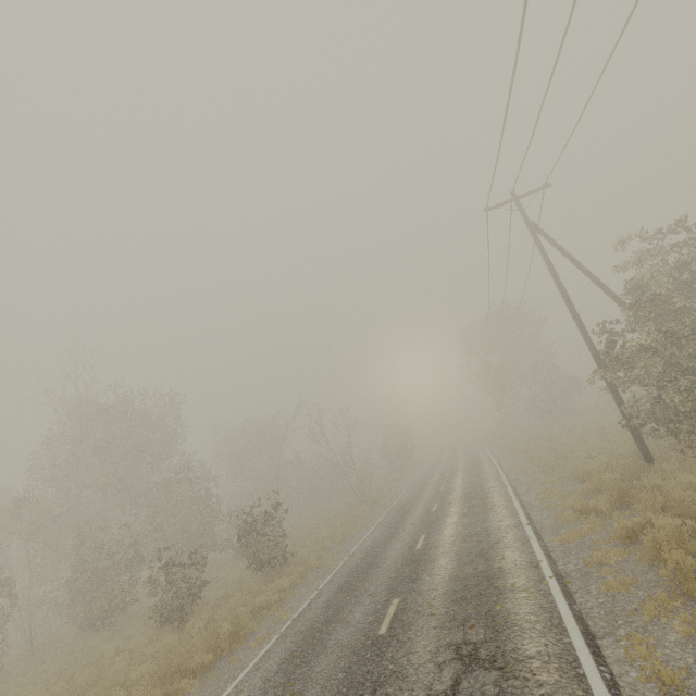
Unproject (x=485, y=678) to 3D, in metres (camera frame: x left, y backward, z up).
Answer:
(-2.05, -5.20, -4.93)

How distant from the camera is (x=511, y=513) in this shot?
12.4m

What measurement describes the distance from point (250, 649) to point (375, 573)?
13.3 ft

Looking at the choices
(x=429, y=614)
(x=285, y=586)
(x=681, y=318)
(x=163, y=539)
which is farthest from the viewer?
(x=163, y=539)

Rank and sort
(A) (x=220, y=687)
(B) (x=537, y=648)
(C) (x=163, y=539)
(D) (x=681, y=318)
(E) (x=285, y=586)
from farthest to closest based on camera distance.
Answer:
1. (C) (x=163, y=539)
2. (E) (x=285, y=586)
3. (D) (x=681, y=318)
4. (A) (x=220, y=687)
5. (B) (x=537, y=648)

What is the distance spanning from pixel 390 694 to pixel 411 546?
738 cm

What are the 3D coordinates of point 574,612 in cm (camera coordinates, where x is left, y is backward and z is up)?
(-397, -609, -463)

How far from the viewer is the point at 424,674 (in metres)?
5.69

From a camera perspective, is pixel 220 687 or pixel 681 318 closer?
pixel 220 687

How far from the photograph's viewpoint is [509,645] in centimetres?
573

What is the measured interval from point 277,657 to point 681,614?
802 cm

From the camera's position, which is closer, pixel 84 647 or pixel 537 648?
pixel 537 648

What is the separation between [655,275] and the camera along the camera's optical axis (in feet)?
36.1

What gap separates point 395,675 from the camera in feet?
19.4

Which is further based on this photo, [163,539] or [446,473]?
[446,473]

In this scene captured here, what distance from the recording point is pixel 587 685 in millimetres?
4531

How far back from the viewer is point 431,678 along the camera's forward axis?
556 centimetres

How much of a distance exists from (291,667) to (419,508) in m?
12.2

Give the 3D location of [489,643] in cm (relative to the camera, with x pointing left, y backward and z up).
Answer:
(-242, -593, -503)

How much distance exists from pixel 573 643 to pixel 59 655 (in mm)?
21958

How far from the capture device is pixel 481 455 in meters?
31.6

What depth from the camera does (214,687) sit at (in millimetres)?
8375
